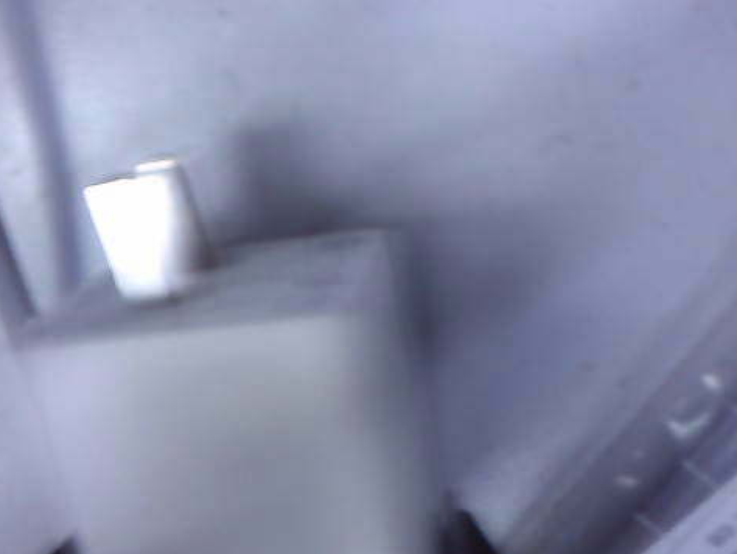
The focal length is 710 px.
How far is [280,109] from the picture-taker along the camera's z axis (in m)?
0.10

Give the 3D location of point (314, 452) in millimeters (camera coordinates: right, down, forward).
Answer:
(-6, 18, 75)

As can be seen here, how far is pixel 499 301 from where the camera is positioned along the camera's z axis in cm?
10.1

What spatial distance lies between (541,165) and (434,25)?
0.02 meters

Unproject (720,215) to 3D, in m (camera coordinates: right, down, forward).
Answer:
(0.045, -0.008, 0.092)

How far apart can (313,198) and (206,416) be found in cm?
3.7

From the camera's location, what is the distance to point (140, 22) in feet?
0.31

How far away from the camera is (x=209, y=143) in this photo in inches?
3.94

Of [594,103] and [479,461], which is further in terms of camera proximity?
[479,461]

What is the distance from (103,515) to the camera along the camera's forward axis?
80 mm

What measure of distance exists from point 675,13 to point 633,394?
0.05m

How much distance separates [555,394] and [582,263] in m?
0.02

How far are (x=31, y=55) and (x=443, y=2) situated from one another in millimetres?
59

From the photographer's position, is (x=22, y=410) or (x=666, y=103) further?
(x=22, y=410)

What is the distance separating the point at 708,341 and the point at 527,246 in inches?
1.07

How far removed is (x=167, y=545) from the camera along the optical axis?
0.08m

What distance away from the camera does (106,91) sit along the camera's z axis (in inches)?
3.93

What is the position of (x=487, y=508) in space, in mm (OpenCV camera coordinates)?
(18, 36, 113)

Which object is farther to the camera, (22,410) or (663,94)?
(22,410)

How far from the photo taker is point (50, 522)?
12.9 centimetres

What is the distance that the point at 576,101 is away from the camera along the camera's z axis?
0.09 meters
